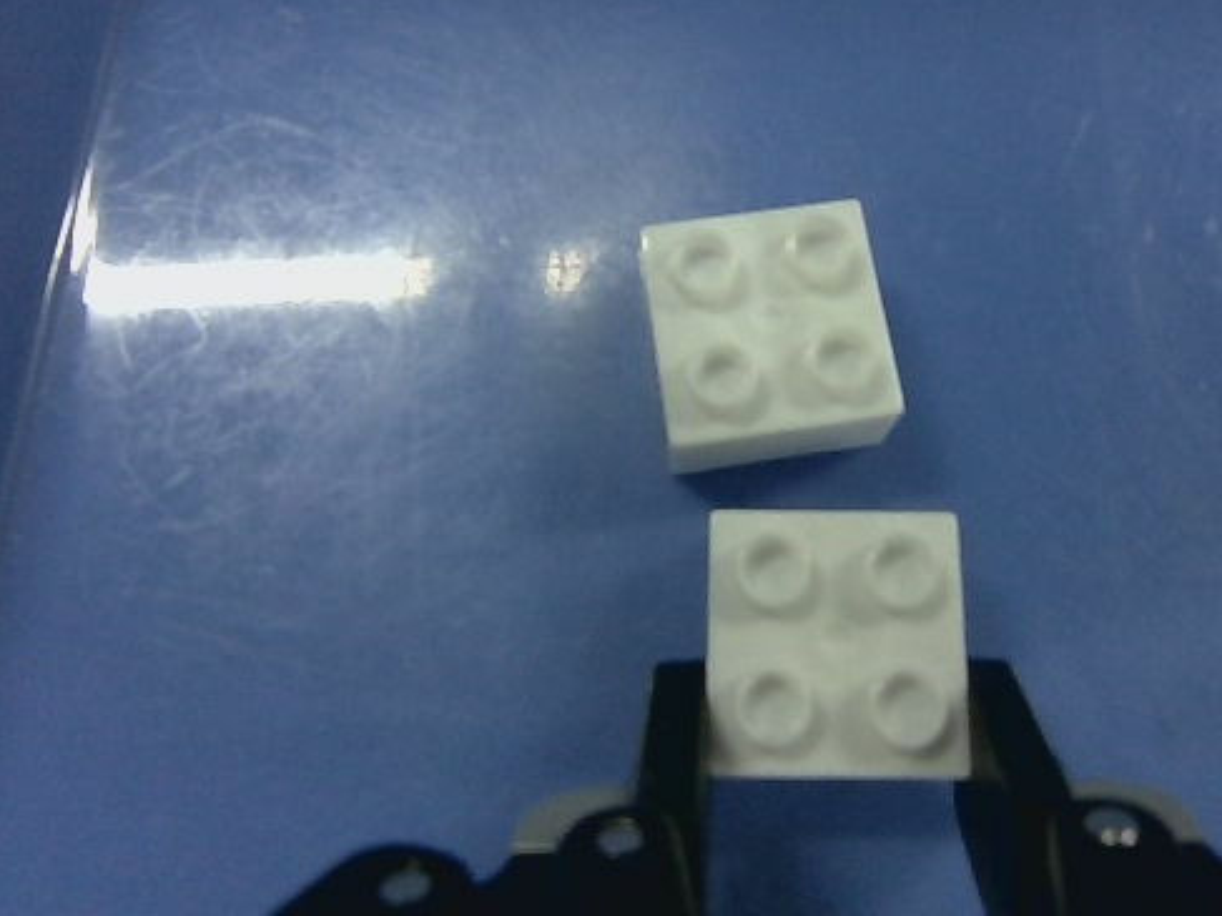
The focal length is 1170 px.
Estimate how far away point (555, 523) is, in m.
0.168
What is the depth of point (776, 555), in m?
0.147
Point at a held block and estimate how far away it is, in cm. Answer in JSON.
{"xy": [839, 646], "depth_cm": 14.3}
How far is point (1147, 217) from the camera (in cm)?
19.0
